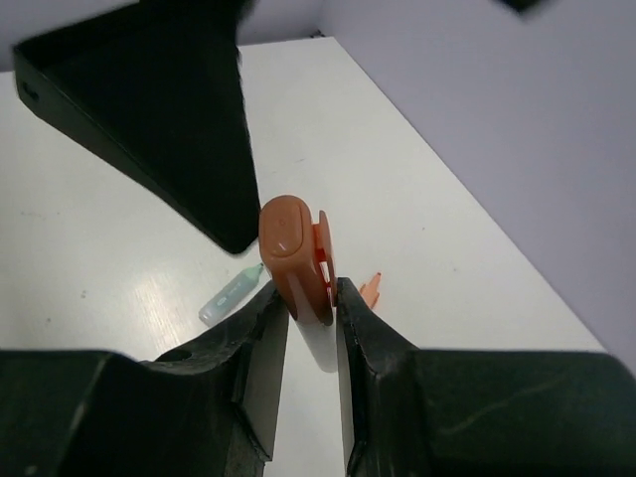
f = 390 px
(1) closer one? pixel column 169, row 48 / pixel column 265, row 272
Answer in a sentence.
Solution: The nearer one is pixel column 169, row 48.
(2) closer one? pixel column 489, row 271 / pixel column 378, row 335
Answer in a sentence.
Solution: The nearer one is pixel column 378, row 335.
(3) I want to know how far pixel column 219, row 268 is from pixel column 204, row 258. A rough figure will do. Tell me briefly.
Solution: Best guess: 2 centimeters.
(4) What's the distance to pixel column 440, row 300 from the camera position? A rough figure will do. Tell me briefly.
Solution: About 56 centimeters.
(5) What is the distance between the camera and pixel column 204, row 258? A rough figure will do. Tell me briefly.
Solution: Approximately 50 centimeters.
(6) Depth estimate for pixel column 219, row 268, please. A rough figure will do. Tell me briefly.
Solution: 49 centimeters.
